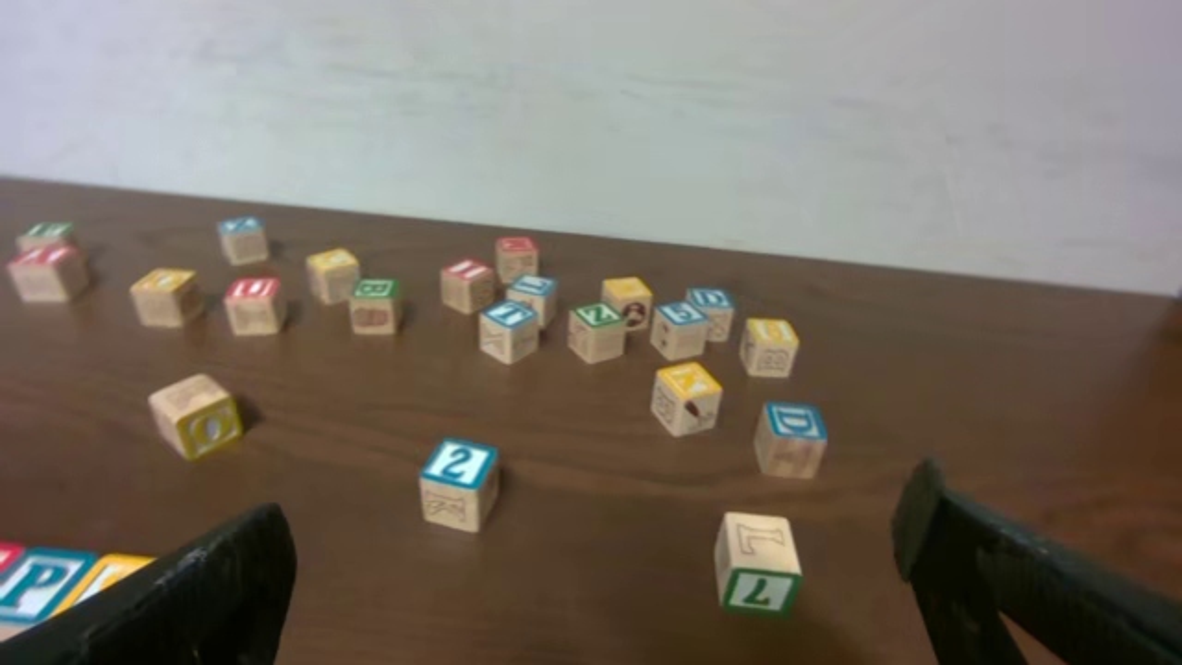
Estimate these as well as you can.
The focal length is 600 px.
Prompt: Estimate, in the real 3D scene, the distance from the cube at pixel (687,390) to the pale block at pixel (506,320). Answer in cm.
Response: About 13.1 cm.

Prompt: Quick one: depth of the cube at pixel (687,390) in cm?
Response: About 35.4 cm.

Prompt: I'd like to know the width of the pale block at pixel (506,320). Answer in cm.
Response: About 4.1 cm.

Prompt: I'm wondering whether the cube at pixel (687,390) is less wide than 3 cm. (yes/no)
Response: No.

